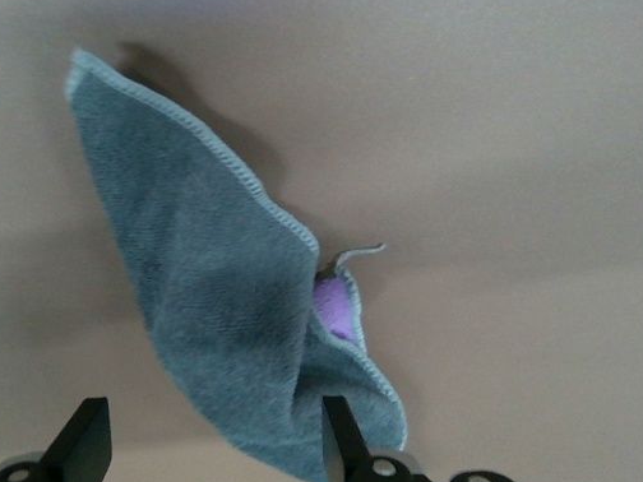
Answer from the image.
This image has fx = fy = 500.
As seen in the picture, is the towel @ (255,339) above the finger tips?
yes
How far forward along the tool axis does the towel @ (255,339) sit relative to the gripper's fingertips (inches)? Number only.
1.9
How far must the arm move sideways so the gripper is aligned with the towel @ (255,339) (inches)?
right by 0.6
